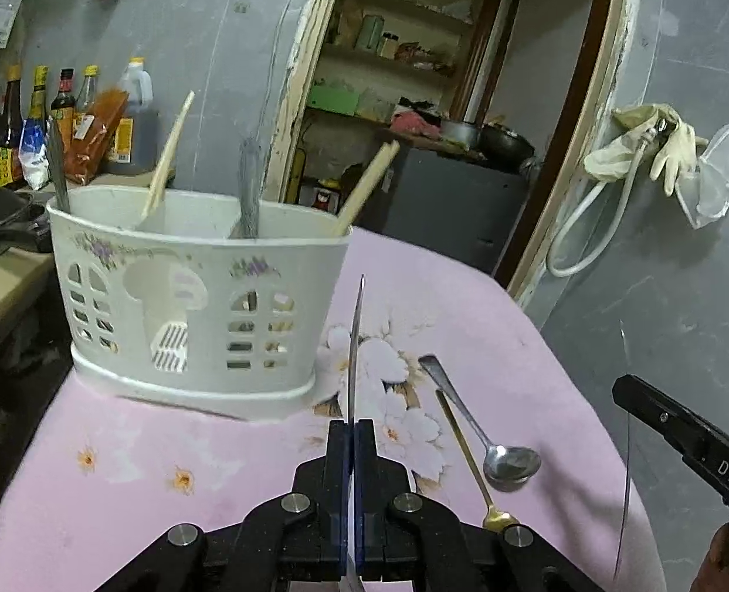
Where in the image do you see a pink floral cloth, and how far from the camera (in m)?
[168, 443], 0.180 m

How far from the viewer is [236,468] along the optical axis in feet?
0.600

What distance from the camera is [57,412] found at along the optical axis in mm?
164

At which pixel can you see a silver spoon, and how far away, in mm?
(511,463), 239 mm

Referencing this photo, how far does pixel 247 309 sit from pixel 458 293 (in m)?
0.348

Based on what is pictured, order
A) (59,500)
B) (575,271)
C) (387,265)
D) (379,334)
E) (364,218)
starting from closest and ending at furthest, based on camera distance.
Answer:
(59,500), (379,334), (387,265), (575,271), (364,218)

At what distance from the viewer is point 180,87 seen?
23.48 inches

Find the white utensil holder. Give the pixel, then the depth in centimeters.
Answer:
(197, 296), 16.9 centimeters

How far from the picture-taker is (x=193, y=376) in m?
0.194

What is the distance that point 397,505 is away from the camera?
0.071 meters

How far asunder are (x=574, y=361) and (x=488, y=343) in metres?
0.651

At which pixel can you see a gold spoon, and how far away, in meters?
[461, 443], 0.253 meters

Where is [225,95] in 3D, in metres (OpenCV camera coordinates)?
(-0.279, -0.428, 0.630)

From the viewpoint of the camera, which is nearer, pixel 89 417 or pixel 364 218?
pixel 89 417

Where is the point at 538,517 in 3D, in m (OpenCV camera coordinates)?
(0.129, 0.154, 0.202)

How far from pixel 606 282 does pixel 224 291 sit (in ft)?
3.077

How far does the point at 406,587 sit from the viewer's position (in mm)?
144

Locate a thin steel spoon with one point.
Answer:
(352,366)

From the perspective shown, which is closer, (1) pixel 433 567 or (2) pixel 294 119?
(1) pixel 433 567

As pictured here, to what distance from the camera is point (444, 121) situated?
4.542 ft

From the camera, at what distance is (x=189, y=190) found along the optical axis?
72.0cm

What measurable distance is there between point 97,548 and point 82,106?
84.7cm
